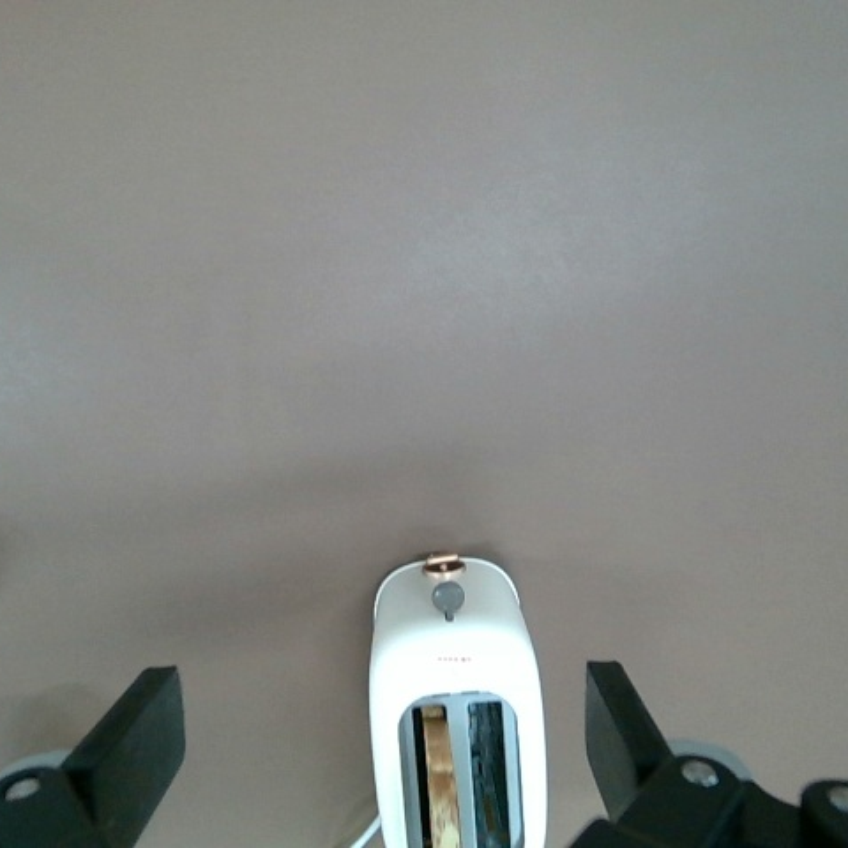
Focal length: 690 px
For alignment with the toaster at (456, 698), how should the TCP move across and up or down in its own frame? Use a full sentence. Aligning the claw with the toaster at (456, 698) in the gripper's frame takes 1.3in right and 7.3in down.
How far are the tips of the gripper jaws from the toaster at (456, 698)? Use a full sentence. The Euclidean distance from the gripper fingertips to the toaster at (456, 698) is 15.1in.
